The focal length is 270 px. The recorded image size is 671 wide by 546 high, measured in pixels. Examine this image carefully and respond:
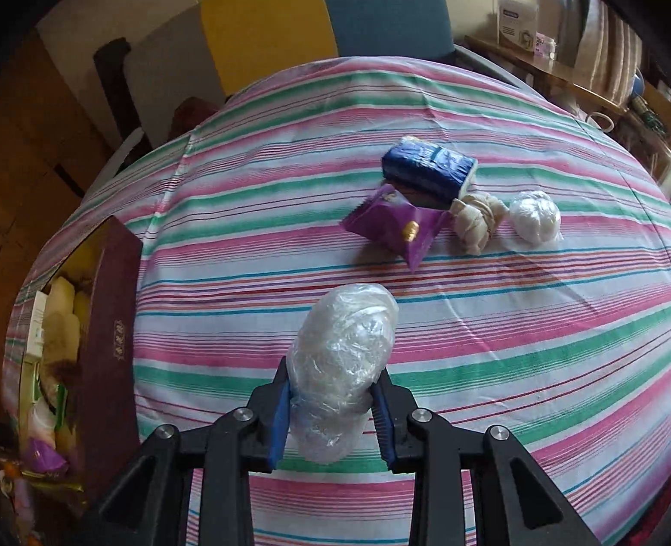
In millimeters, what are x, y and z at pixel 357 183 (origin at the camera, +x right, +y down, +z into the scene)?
(20, -82, 233)

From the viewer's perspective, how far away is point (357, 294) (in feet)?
0.373

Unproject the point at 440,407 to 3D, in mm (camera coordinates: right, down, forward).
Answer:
(61, 75, 129)

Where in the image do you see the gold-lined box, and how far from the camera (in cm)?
(114, 320), 16.3 cm

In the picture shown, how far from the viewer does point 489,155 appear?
9.16 inches

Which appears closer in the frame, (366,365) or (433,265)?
(366,365)

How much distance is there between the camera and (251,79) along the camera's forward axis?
2.134 ft

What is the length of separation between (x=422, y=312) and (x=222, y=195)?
0.748ft

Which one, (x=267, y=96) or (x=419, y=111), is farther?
(x=267, y=96)

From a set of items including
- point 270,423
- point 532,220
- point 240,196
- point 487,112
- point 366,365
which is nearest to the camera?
point 270,423

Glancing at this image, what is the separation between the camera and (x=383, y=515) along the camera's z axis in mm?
98

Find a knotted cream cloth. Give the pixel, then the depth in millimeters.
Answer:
(476, 220), 163 millimeters

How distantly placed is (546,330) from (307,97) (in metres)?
0.367

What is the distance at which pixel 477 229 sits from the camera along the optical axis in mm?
165

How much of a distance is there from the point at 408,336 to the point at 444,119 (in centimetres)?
28.0

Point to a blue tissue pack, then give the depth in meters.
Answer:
[428, 167], 0.195 meters

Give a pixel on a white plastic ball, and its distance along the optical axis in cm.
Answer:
(534, 216), 14.6 cm

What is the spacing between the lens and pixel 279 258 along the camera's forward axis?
201 mm

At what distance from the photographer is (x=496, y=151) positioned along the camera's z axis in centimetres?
23.6

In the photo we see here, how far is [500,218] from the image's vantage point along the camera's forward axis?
0.173 m

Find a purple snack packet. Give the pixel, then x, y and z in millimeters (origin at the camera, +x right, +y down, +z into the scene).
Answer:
[395,222], at (38, -33, 166)

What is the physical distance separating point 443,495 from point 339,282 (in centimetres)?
14.9
